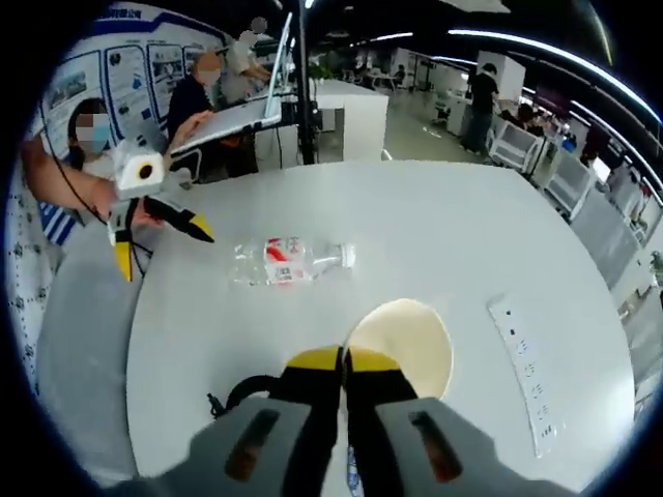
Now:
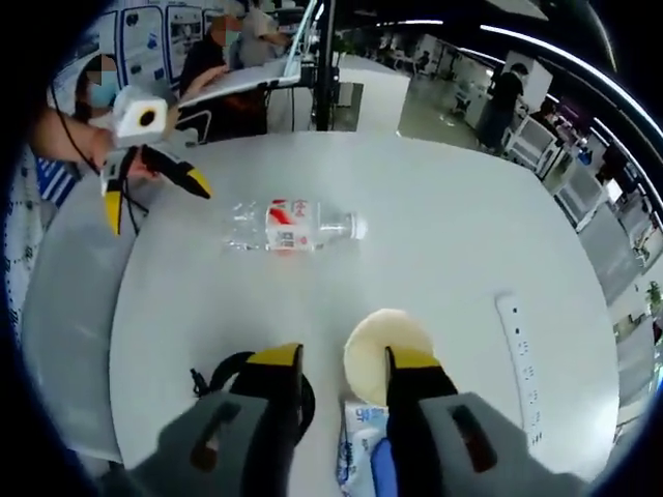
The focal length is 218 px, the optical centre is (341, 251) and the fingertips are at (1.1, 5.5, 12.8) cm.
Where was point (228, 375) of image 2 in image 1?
[243, 396]
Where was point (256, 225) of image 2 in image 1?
[255, 263]
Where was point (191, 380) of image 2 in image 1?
[208, 403]
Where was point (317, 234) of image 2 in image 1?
[312, 267]
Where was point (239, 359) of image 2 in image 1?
[254, 381]
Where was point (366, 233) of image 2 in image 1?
[356, 261]
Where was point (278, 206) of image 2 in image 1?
[274, 245]
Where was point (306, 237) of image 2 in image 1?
[302, 271]
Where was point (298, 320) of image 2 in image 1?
[303, 342]
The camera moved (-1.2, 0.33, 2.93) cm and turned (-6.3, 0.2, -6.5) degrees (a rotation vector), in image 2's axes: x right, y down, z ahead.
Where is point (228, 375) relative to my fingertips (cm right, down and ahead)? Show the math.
Same point in image 1: (243, 396)
Lens distortion: too large to triangulate
Depth: about 17.1 cm
Right of the camera: about -11.3 cm
Down from the camera: about 12.5 cm
Offset = (right, down, depth) - fingertips = (-11.3, 12.5, 17.1) - (1.1, 5.5, 12.8) = (-12.4, 7.0, 4.3) cm
Between the fingers? no
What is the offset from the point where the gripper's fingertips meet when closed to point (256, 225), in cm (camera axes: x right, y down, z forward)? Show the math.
Same point in image 1: (255, 263)
Lens distortion: small
Without the rotation = (255, 263) rotated by (6.3, -0.2, 6.5) degrees = (254, 229)
Disparity in y = 229 - 225 = 4 px, too small to triangulate
Depth: about 23.0 cm
Right of the camera: about -9.5 cm
Down from the camera: about -2.9 cm
Offset = (right, down, depth) - fingertips = (-9.5, -2.9, 23.0) - (1.1, 5.5, 12.8) = (-10.6, -8.4, 10.2) cm
Between the fingers? no
